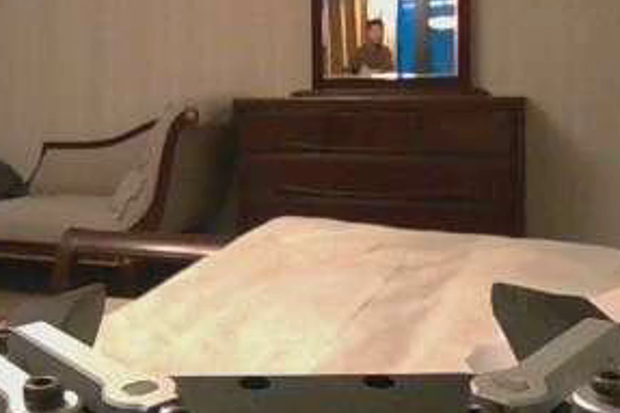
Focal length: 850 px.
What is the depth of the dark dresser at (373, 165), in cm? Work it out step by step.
Physical span ≈ 108.9 cm
Endpoints: (238, 165), (521, 165)
Span in pixels = 521 - 238 = 283 px
Distance from the camera = focal length × physical span / span in pixels = 850 × 108.9 / 283 = 327.1 cm
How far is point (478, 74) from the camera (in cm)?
358.7
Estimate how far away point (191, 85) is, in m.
3.965
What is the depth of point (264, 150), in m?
3.409
